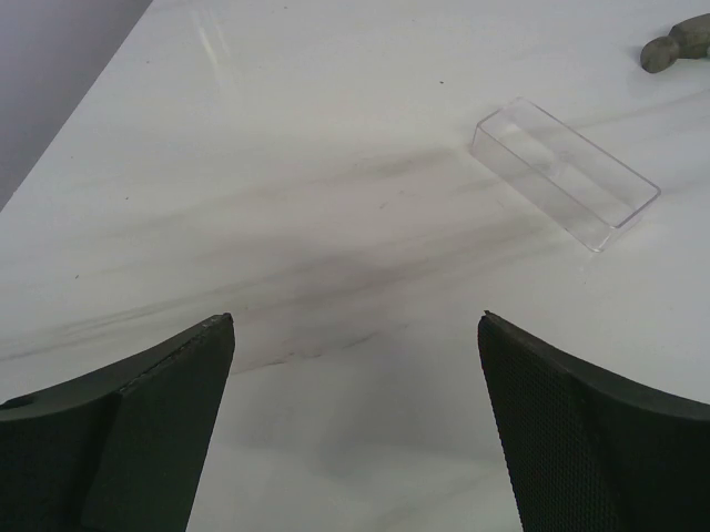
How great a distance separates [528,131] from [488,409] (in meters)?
0.171

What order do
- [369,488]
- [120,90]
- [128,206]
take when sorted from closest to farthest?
[369,488] < [128,206] < [120,90]

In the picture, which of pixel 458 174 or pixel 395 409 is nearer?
pixel 395 409

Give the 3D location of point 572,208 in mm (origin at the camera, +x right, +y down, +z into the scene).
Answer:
(113, -31, 224)

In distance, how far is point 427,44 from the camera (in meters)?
0.313

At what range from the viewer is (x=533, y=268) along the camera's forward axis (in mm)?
219

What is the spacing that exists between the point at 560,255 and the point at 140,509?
0.208 m

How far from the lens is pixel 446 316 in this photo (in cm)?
20.9

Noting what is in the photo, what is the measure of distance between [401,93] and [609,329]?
0.192 m

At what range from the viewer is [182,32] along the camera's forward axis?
0.347 meters

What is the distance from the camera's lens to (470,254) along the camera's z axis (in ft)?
0.739

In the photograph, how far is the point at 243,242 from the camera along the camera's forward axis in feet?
0.787

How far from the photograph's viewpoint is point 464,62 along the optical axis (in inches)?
11.82

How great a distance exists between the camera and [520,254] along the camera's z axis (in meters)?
0.223

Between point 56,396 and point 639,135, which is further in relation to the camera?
point 639,135

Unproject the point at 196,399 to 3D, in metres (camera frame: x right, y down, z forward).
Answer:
(-0.042, 0.035, 0.114)

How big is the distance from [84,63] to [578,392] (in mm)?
409

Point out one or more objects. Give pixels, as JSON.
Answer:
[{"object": "clear plastic cover", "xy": [563, 175]}]
